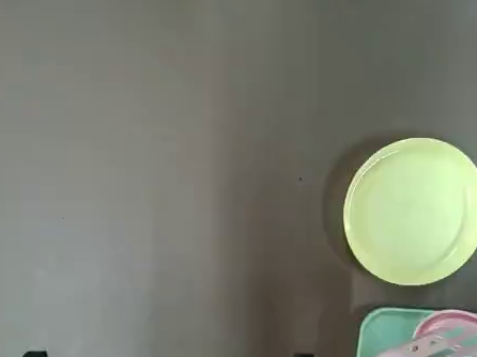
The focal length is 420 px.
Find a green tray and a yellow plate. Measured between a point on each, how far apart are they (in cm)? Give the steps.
Green tray: at (387, 328), depth: about 54.4 cm
Yellow plate: at (415, 207), depth: about 52.7 cm
Difference in the image plane: about 16.1 cm
Depth difference = 54.4 - 52.7 = 1.7 cm
Straight-line distance = sqrt(difference in the image plane^2 + depth difference^2) = sqrt(16.1^2 + 1.7^2) = 16.2 cm
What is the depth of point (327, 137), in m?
0.52
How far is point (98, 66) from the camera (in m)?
0.50
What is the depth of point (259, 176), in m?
0.52
